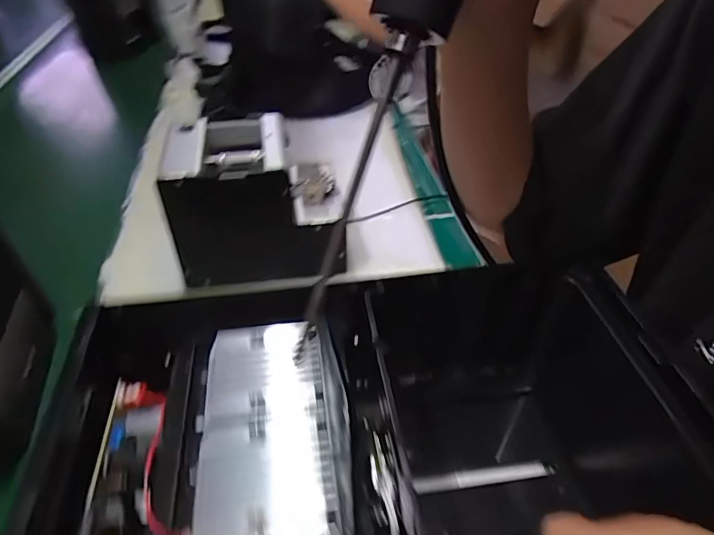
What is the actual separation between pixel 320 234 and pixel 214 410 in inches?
10.37

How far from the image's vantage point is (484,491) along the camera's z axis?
350 mm

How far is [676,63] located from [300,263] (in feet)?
1.21

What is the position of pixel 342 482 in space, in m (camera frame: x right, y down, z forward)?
(-0.007, 0.110, 0.242)

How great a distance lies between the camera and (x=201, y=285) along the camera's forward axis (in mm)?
524

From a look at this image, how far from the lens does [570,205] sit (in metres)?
0.33

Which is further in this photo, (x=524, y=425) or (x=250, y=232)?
(x=250, y=232)

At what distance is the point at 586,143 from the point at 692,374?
0.491 ft

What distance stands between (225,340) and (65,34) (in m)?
1.36

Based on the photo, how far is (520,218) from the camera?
0.37 m

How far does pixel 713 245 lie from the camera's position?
0.857 ft

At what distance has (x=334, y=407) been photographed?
27.2cm

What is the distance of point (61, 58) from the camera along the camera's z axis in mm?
1256

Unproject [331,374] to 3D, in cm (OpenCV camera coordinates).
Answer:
(-1.5, 6.4, 28.4)

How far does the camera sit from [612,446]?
0.38 metres

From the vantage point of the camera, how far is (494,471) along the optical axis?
1.202 ft

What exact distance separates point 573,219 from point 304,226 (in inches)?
10.22

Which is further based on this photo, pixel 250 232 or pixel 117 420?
pixel 250 232

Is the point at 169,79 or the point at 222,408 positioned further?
the point at 169,79

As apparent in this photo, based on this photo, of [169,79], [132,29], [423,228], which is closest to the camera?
[423,228]

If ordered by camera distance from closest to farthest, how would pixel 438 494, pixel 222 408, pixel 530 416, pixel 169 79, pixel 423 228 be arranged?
pixel 222 408, pixel 438 494, pixel 530 416, pixel 423 228, pixel 169 79

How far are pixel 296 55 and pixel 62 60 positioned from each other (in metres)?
0.83

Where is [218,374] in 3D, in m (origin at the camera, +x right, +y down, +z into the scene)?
(-0.088, 0.068, 0.298)
